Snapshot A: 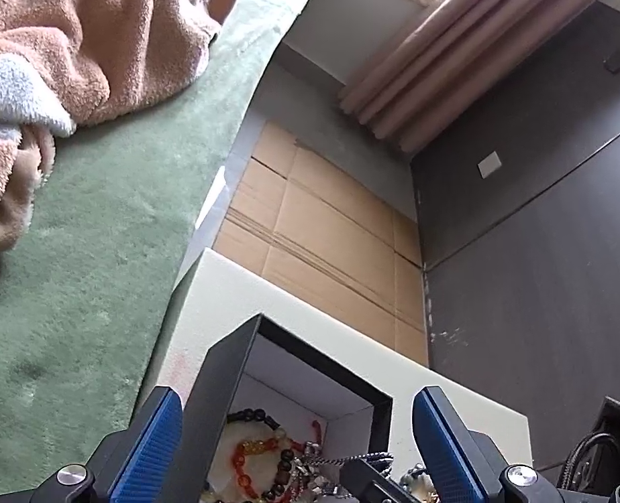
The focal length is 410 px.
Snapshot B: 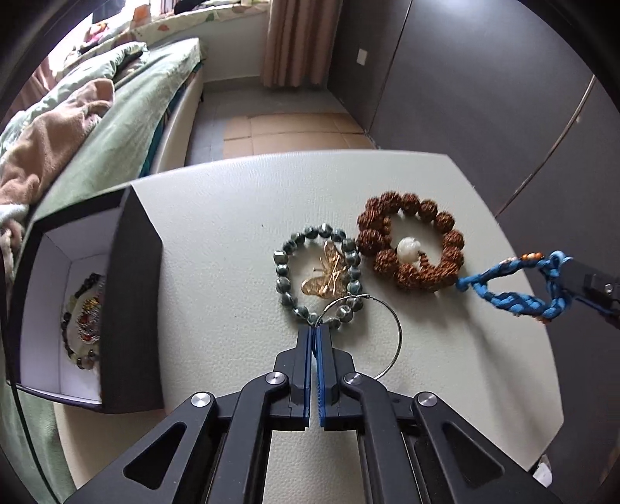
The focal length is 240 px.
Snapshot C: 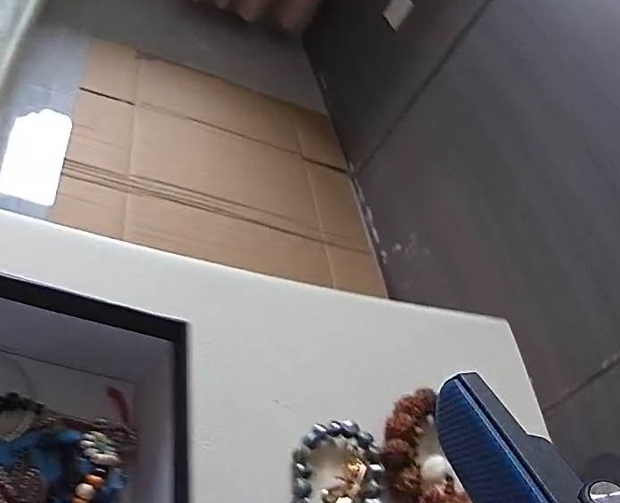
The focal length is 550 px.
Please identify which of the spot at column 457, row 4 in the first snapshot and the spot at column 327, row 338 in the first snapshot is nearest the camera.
spot at column 327, row 338 in the first snapshot
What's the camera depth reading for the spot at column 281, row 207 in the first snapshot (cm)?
111.5
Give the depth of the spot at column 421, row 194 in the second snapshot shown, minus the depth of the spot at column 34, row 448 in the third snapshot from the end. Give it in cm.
5.5
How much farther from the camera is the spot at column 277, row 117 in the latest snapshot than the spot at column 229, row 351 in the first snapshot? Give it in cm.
117.3
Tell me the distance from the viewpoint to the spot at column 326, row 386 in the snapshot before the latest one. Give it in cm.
7.4
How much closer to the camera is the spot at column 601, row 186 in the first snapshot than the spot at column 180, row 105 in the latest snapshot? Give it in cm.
30.7
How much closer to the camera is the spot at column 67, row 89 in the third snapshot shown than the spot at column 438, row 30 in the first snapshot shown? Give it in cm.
27.1
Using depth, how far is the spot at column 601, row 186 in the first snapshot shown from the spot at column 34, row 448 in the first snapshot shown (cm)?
120.3
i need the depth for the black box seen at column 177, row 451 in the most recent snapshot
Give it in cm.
18.5
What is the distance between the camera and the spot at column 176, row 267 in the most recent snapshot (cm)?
30.8
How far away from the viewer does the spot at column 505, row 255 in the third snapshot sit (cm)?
91.4
